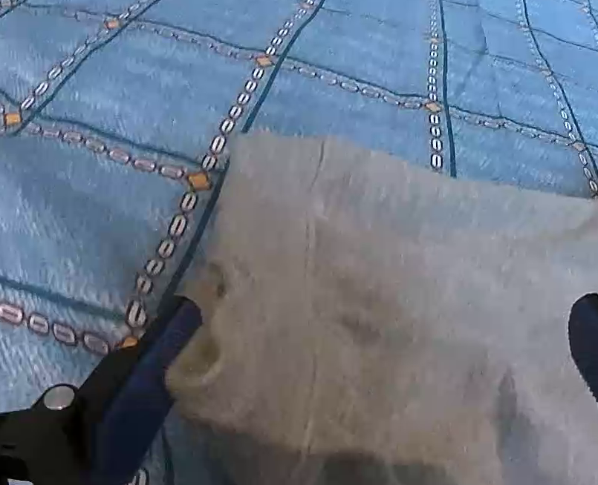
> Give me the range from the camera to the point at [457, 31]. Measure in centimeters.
43 cm.
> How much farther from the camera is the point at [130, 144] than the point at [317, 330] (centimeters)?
8 cm.
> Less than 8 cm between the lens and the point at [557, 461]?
No.
